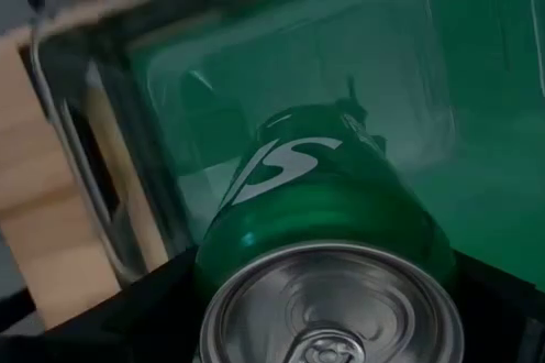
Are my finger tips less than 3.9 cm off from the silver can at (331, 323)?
yes
